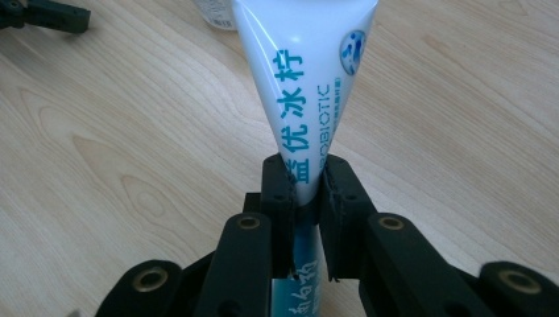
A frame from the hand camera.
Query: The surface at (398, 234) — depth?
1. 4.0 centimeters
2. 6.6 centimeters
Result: 2.
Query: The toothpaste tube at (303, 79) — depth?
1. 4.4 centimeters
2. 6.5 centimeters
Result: 2.
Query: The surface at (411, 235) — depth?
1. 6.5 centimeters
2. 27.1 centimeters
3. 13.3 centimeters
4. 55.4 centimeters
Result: 1.
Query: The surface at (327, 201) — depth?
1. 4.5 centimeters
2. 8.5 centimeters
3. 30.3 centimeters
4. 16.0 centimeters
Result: 2.
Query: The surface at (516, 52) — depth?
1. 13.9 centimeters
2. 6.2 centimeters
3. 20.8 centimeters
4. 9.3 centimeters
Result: 3.
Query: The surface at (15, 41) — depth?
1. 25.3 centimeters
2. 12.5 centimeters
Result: 1.
